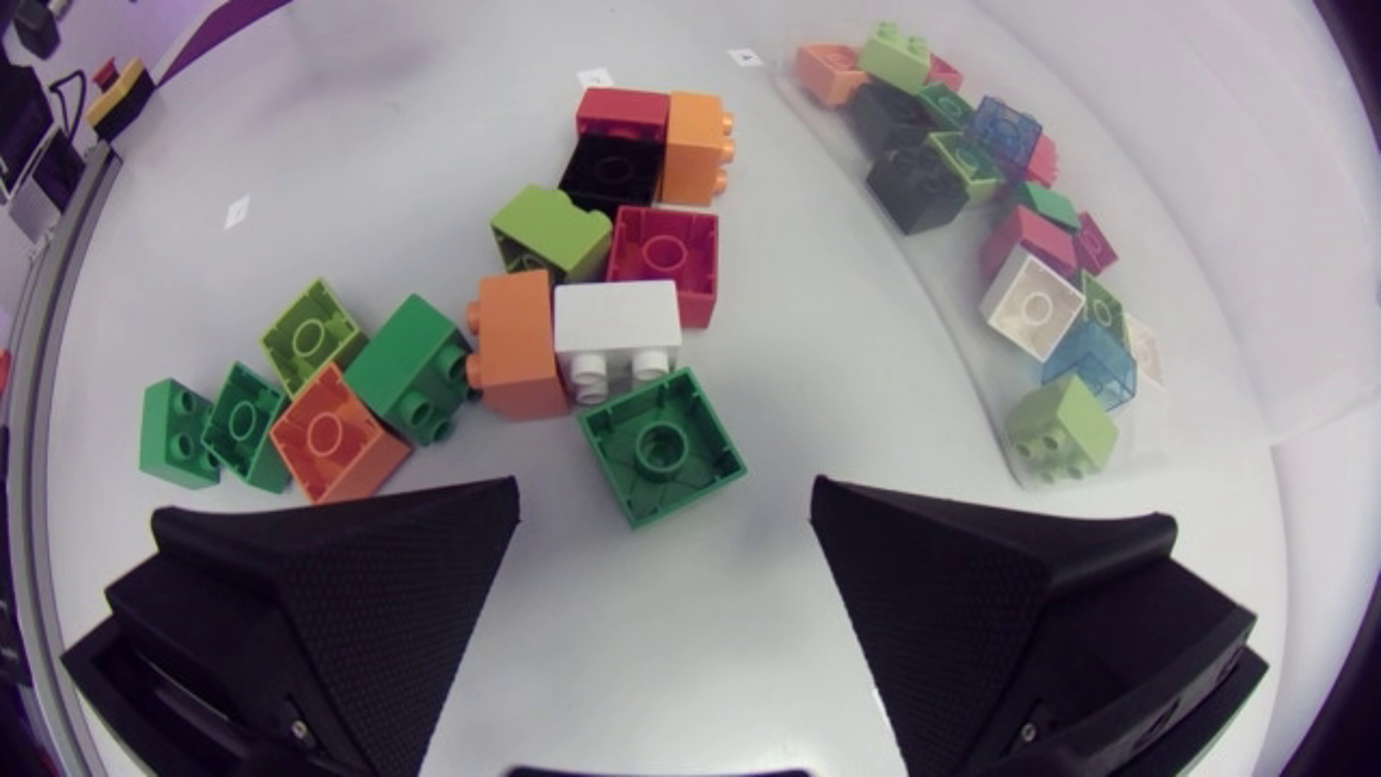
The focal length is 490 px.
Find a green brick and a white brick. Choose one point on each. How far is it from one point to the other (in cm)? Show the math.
Green brick: at (654, 432), depth ≈ 12.3 cm
White brick: at (616, 316), depth ≈ 12.2 cm
Gap across the image ≈ 3.1 cm
Depth gap = 12.3 - 12.2 = 0.1 cm
Straight-line distance = sqrt(gap across the image^2 + depth gap^2) = sqrt(3.1^2 + 0.1^2) = 3.1 cm
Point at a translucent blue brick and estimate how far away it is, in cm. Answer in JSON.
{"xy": [1004, 130], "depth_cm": 10.4}
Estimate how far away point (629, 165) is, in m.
0.156
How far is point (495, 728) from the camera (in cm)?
10.4
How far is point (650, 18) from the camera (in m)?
0.242
